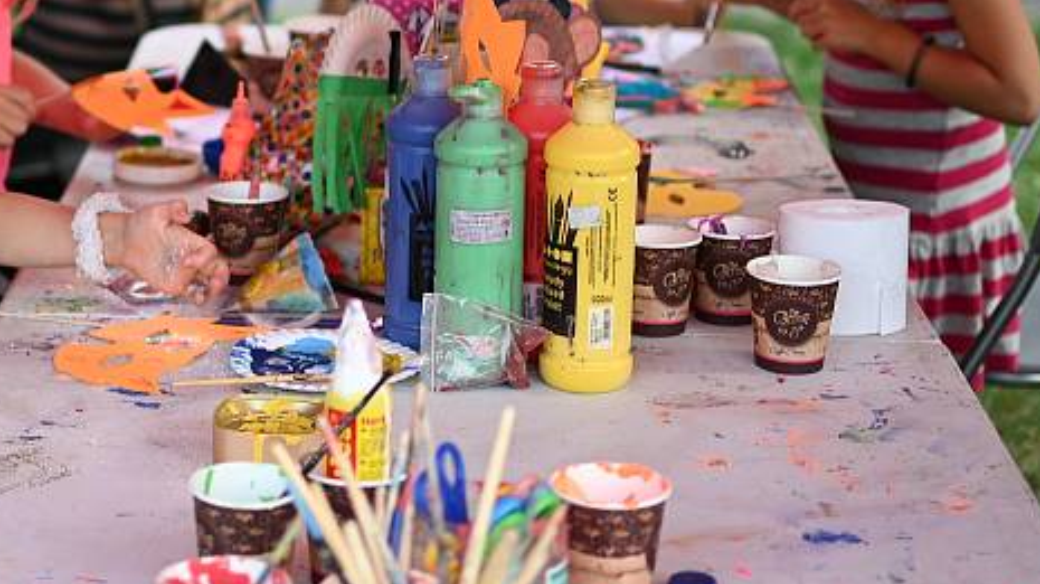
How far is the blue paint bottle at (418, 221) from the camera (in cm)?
239.3
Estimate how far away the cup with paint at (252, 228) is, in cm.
270.7
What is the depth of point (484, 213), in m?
2.283
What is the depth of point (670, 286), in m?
2.441
